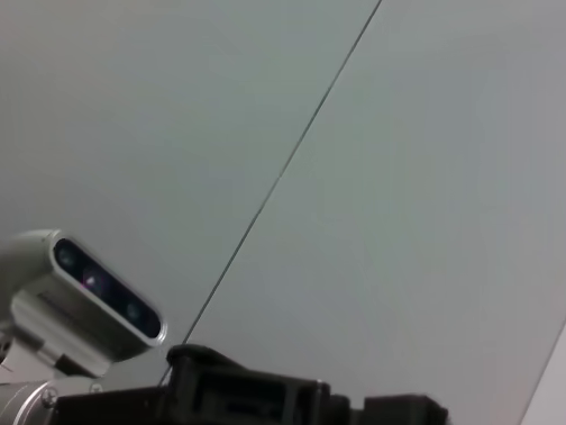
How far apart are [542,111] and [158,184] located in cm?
45.8

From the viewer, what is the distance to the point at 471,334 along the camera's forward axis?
0.783 m

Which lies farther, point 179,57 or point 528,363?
point 528,363

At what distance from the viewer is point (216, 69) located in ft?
2.316

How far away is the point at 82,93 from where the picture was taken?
676 mm

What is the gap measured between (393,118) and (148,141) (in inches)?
10.62

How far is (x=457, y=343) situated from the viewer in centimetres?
77.9

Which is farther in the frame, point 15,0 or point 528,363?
point 528,363

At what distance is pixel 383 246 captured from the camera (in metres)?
0.755

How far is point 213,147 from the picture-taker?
707 mm

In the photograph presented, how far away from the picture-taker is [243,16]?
71.2cm

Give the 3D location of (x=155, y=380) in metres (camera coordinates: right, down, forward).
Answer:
(-0.129, 0.170, 0.696)

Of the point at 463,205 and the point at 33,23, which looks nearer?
the point at 33,23

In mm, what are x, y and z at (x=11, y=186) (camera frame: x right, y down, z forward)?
(-261, -26, 662)

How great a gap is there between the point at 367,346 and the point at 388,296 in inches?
2.35

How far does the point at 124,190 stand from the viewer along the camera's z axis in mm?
686

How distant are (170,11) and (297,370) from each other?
0.397 meters

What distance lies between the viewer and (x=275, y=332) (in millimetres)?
725

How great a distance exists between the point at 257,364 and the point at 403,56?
0.373 m

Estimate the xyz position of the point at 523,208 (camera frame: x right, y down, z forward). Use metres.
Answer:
(0.283, -0.005, 0.801)

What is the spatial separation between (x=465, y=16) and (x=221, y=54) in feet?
0.944
